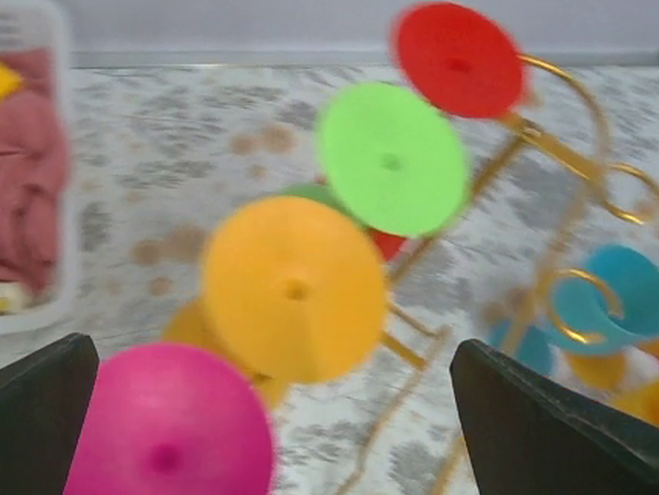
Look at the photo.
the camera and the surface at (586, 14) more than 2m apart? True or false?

false

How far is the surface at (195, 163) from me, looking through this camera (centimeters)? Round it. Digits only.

65

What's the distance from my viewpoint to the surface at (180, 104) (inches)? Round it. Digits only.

27

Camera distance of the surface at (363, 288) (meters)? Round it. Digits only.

0.24

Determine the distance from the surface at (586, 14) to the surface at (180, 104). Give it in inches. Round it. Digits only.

22

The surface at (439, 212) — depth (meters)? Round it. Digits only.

0.27

